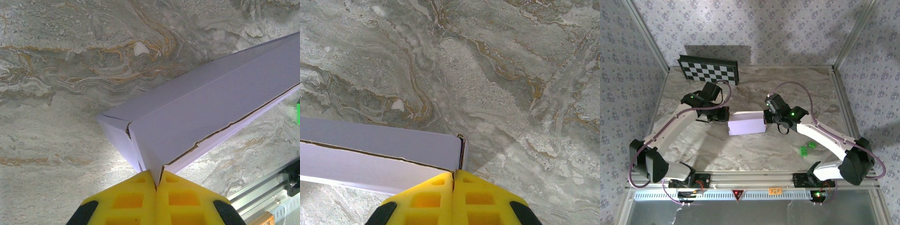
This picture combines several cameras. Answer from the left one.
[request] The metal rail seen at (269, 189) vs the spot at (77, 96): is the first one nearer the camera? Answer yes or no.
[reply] no
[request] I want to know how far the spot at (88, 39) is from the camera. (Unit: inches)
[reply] 9 in
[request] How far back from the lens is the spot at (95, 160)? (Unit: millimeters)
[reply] 247 mm
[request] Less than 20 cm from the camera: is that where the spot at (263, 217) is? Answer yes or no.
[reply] no
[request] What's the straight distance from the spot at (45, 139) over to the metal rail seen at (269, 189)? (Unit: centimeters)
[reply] 44 cm
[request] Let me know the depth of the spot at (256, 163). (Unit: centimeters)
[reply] 36 cm
